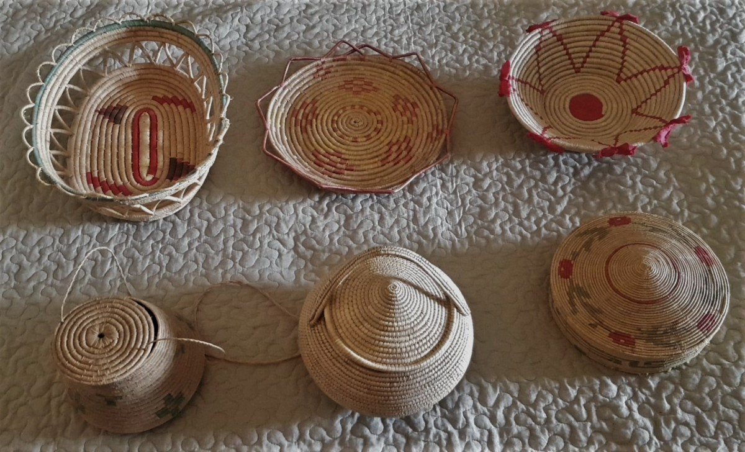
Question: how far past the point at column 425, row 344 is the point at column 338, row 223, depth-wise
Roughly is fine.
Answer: Roughly 0.2 m

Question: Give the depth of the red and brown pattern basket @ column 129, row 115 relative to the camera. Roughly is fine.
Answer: Roughly 1.3 m

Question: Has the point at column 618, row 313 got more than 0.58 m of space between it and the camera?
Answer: Yes

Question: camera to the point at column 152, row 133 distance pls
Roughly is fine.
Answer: Roughly 1.3 m

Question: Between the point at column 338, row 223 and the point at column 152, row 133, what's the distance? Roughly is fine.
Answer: Roughly 0.3 m

